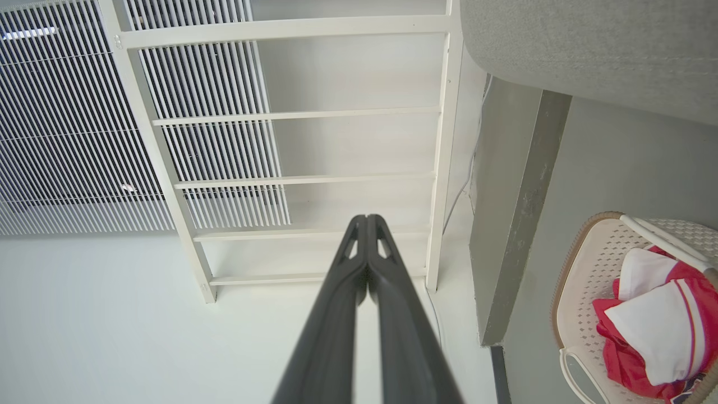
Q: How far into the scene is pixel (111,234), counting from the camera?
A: 109.7 centimetres.
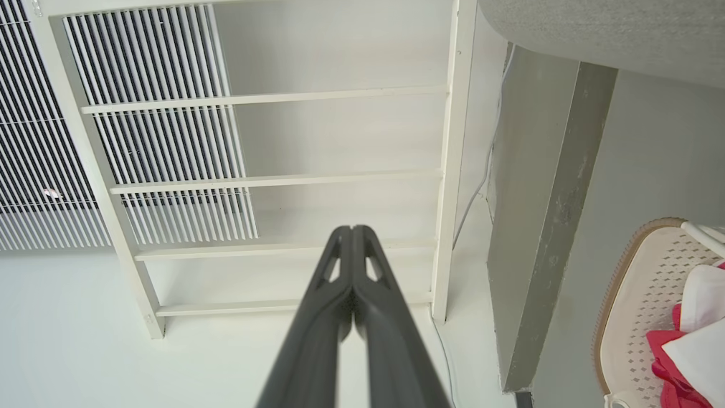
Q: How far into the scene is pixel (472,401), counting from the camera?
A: 98.8 centimetres.
